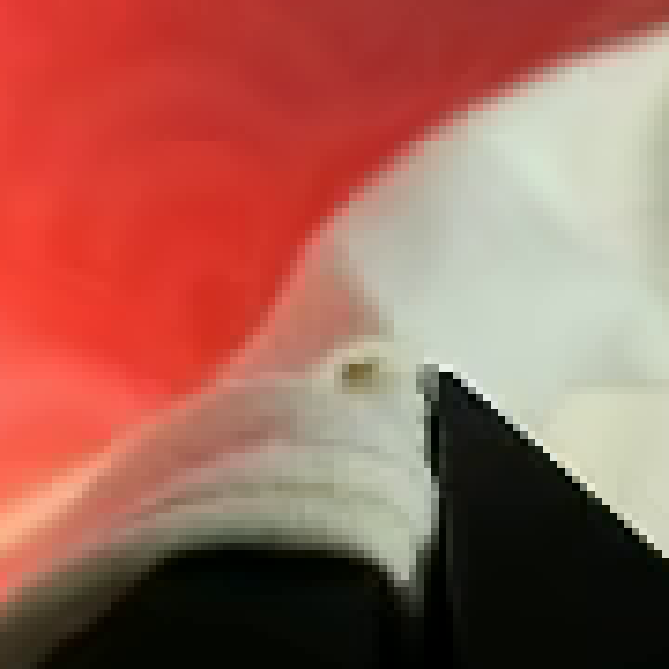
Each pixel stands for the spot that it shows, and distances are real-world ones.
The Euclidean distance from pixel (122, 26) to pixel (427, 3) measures eight centimetres.
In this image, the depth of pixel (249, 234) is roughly thirty-three centimetres.
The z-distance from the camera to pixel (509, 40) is thirty-eight centimetres.
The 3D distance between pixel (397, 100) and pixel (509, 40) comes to four centimetres.
